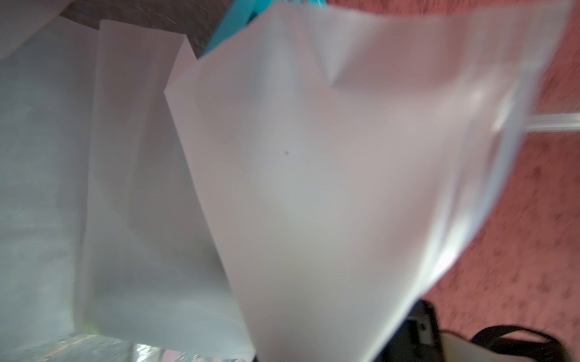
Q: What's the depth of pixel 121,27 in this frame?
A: ~7.5 inches
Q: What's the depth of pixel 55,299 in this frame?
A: ~6.9 inches
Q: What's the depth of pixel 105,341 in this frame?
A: ~8.1 inches
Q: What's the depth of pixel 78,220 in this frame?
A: ~7.1 inches
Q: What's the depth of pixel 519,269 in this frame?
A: ~22.0 inches
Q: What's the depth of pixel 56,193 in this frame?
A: ~6.6 inches
